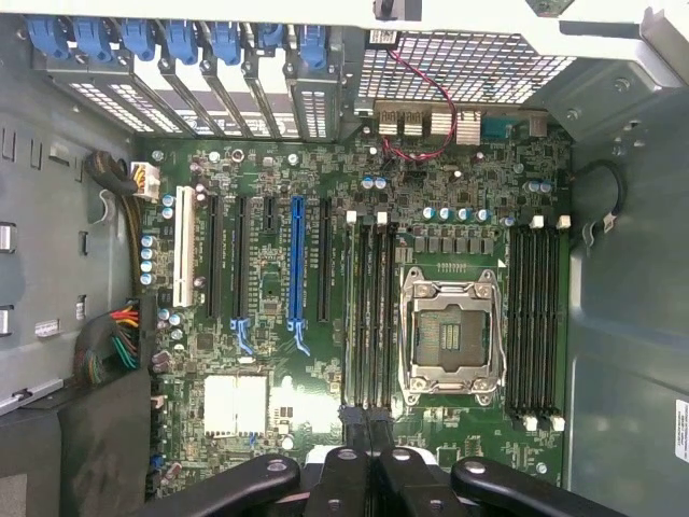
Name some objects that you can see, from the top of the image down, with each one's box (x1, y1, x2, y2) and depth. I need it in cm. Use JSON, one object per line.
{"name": "blue plastic latch", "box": [26, 15, 70, 59], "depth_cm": 19.2}
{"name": "blue plastic latch", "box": [73, 17, 113, 62], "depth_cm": 19.3}
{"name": "blue plastic latch", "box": [121, 18, 155, 61], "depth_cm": 19.4}
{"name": "blue plastic latch", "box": [166, 20, 198, 65], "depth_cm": 19.6}
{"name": "blue plastic latch", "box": [210, 23, 241, 66], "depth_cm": 19.8}
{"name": "blue plastic latch", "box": [258, 24, 283, 48], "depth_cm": 20.0}
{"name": "blue plastic latch", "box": [299, 25, 327, 69], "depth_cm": 19.6}
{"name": "green motherboard", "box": [141, 123, 571, 495], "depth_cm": 32.1}
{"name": "white expansion slot", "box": [173, 186, 195, 307], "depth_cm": 30.4}
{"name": "black memory slot", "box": [207, 195, 225, 319], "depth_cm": 31.1}
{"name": "blue expansion slot", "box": [287, 196, 310, 355], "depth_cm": 31.0}
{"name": "black memory slot", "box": [231, 196, 250, 319], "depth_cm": 31.3}
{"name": "black memory slot", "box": [263, 196, 277, 233], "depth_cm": 31.3}
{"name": "black memory slot", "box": [317, 198, 333, 322], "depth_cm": 31.9}
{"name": "black memory slot", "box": [353, 224, 370, 405], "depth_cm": 32.2}
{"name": "black memory slot", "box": [381, 225, 396, 407], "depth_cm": 32.2}
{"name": "black memory slot", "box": [368, 227, 384, 403], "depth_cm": 32.1}
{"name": "multicolored cable bundle", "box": [74, 306, 139, 385], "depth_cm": 27.2}

